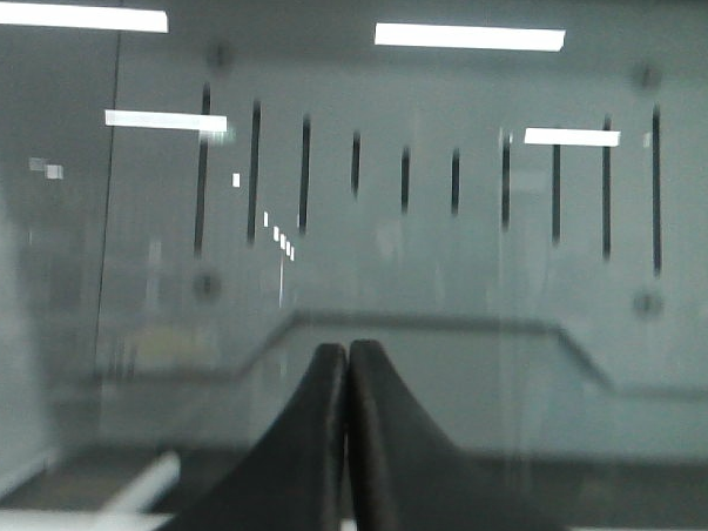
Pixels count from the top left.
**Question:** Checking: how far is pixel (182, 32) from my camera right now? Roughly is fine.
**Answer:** 115 centimetres

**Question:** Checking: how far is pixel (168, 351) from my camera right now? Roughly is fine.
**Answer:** 110 centimetres

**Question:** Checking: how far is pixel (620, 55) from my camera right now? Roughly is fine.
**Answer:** 115 centimetres

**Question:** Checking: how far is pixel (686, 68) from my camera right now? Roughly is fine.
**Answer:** 116 centimetres

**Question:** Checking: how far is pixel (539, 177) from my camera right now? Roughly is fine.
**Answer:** 113 centimetres

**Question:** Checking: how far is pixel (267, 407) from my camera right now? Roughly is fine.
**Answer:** 112 centimetres

